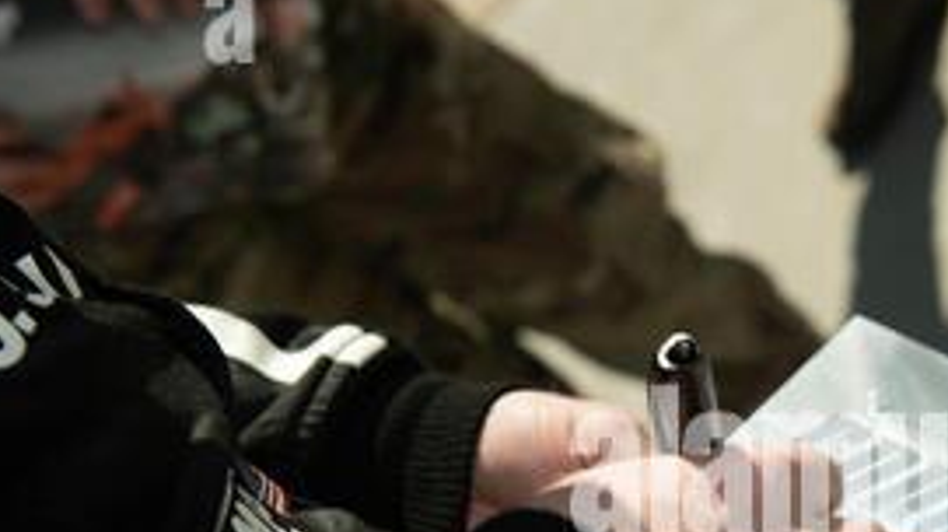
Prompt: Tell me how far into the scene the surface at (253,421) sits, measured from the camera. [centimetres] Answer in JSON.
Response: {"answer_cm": 118.3}

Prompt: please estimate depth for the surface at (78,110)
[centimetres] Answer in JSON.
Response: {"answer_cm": 152.0}

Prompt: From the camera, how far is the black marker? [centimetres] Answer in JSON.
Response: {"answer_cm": 107.5}

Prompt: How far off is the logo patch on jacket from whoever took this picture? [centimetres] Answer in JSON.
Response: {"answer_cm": 102.2}

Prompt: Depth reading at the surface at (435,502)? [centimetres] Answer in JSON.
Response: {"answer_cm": 115.5}

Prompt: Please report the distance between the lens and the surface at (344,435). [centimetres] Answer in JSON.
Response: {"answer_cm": 118.6}

